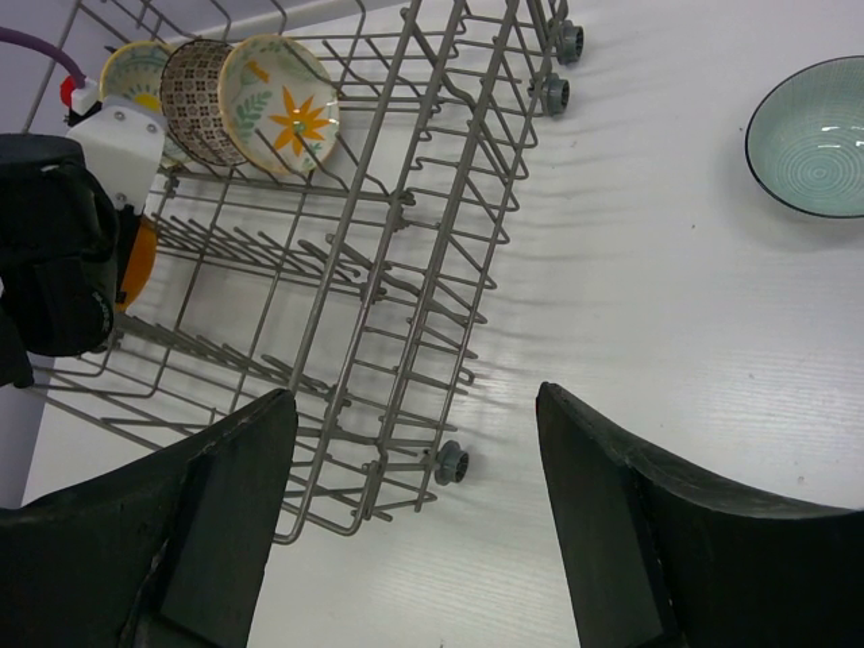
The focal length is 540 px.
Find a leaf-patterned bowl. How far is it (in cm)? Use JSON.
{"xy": [277, 93], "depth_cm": 52.0}
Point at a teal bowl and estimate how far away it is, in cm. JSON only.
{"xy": [805, 131], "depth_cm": 37.1}
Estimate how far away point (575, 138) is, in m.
0.46
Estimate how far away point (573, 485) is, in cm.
11.2
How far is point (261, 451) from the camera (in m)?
0.12
